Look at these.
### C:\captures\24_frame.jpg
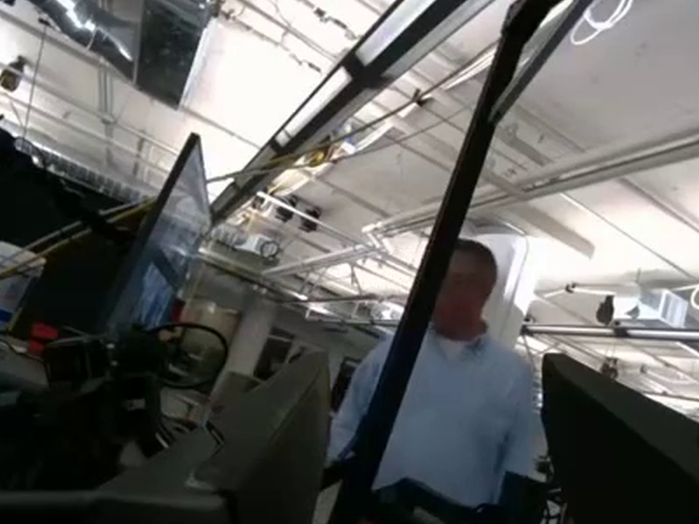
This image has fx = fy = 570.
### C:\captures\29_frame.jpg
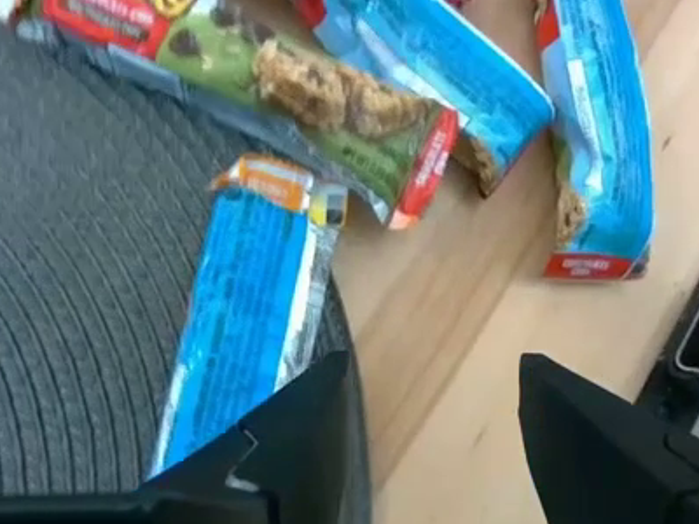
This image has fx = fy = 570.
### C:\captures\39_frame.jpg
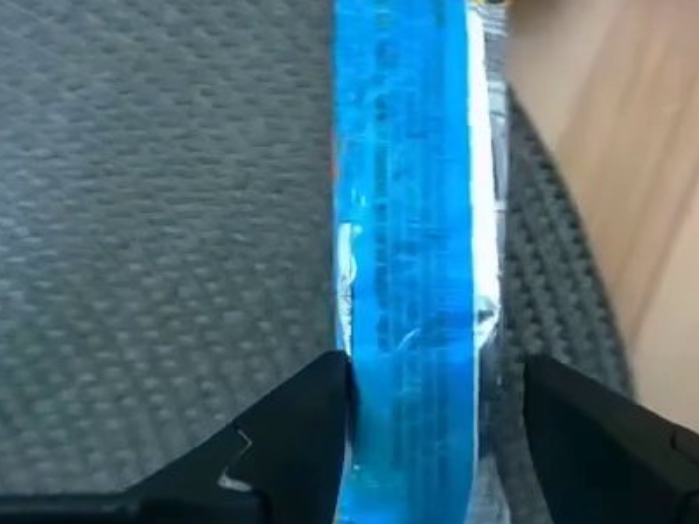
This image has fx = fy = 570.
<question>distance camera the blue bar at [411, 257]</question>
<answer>0.10 meters.</answer>
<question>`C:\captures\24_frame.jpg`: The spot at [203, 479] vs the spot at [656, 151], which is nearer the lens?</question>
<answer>That's the spot at [203, 479].</answer>
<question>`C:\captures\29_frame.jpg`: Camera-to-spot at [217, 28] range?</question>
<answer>0.15 meters, roughly.</answer>
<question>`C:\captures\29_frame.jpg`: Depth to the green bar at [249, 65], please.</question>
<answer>Around 0.15 meters.</answer>
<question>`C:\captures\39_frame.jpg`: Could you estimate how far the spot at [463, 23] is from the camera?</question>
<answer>Looks like 0.10 meters.</answer>
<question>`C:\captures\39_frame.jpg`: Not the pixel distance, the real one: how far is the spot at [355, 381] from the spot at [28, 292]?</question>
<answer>Around 0.07 meters.</answer>
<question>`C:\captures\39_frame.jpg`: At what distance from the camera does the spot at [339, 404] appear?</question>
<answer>The spot at [339, 404] sits about 0.09 meters away.</answer>
